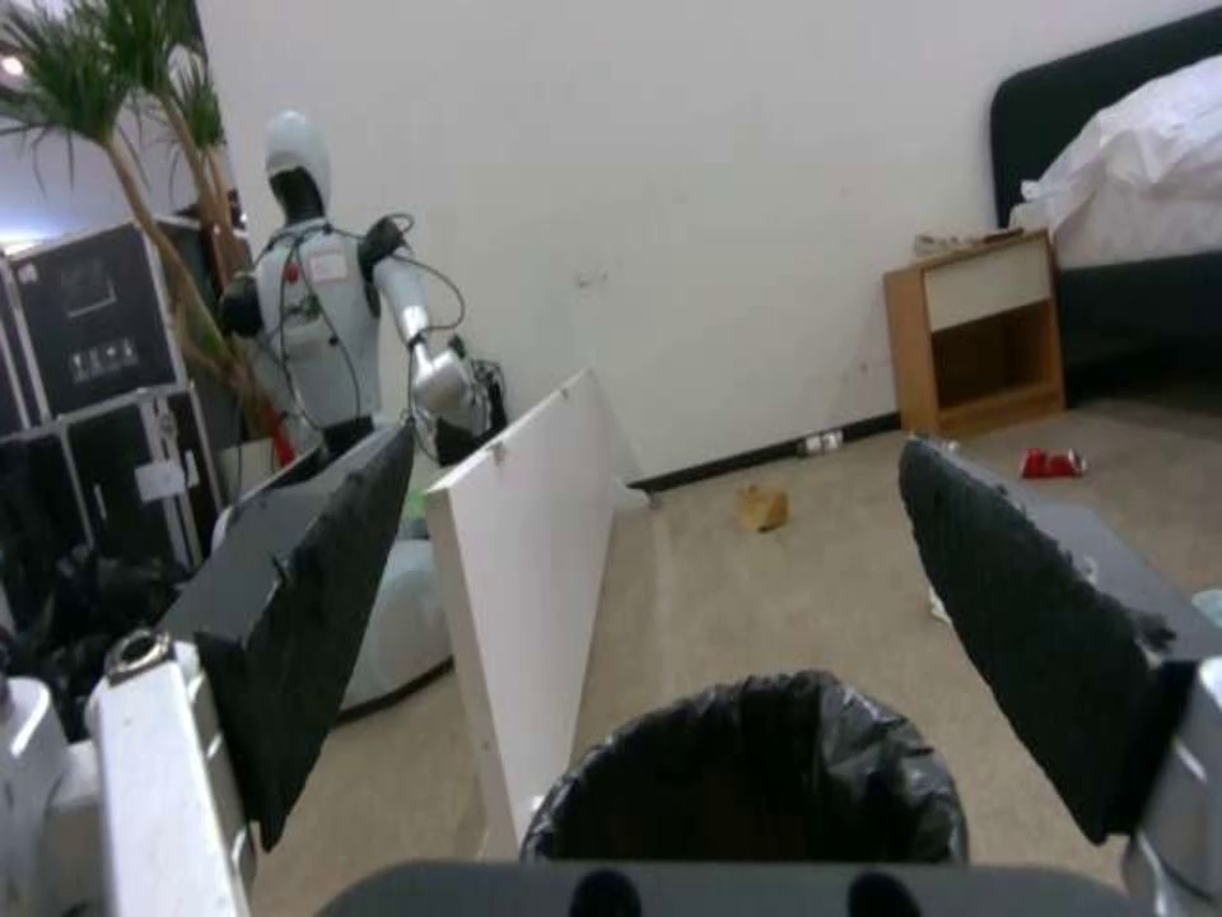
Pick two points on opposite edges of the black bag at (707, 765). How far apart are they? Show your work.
Physical size: about 23.9 cm
Opposite edges: (577, 764), (945, 768)
Size in the image = sqrt((945 - 577)^2 + (768 - 764)^2) = 368 px
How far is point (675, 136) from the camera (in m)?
2.232
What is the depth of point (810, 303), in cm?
225.1
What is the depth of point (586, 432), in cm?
178.1
